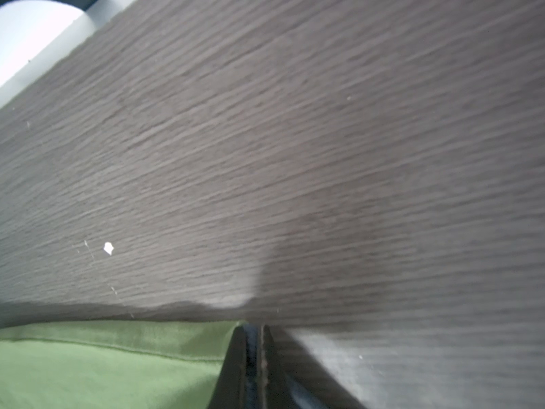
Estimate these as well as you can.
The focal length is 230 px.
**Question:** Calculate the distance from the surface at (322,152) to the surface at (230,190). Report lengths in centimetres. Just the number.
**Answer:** 4.3

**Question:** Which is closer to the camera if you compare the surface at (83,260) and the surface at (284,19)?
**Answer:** surface at (284,19)

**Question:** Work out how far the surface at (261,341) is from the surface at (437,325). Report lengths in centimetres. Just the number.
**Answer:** 6.3

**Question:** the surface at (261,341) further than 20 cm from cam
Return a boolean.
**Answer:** false

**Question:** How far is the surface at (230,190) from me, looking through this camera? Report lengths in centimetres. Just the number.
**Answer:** 10.3

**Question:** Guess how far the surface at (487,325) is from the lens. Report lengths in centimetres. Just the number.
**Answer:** 7.9

